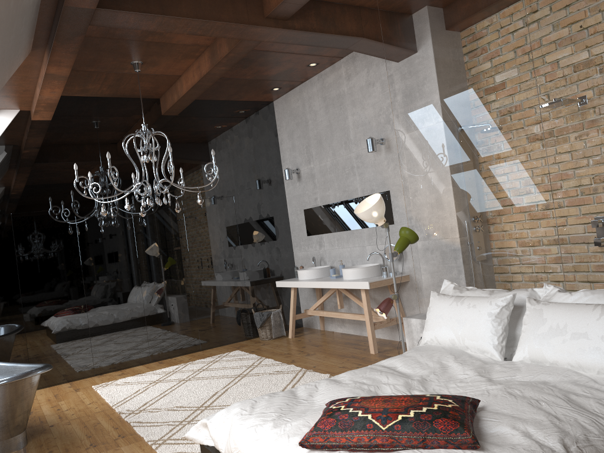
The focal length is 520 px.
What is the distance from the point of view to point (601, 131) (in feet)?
10.4

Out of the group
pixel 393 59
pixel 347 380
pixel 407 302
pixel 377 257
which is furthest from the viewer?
pixel 377 257

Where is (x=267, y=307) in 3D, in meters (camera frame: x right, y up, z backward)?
(-0.49, -1.14, -7.42)

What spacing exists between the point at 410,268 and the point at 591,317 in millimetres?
2871

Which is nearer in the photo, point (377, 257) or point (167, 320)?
point (377, 257)

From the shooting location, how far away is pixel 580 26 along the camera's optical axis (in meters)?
3.21

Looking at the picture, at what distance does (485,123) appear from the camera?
12.7ft

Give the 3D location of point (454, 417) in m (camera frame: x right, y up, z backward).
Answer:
(0.61, -0.77, -2.10)

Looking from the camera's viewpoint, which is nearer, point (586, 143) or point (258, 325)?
point (586, 143)

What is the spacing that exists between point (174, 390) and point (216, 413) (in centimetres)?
220

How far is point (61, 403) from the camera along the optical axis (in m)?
5.12

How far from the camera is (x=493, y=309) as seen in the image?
10.9ft

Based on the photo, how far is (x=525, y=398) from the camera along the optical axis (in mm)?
2429

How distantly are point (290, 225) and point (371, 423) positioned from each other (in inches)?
221

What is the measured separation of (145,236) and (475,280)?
4.20 m

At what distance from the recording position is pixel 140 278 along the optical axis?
654 cm

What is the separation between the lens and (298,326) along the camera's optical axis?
765cm

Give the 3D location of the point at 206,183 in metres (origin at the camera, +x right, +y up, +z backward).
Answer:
(-1.30, 0.59, -7.10)

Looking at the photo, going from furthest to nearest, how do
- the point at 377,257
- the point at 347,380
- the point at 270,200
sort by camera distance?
the point at 270,200 → the point at 377,257 → the point at 347,380

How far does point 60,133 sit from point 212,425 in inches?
181

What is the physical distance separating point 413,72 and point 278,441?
10.6 ft

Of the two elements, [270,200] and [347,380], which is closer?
[347,380]

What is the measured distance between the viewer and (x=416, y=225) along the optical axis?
459 cm
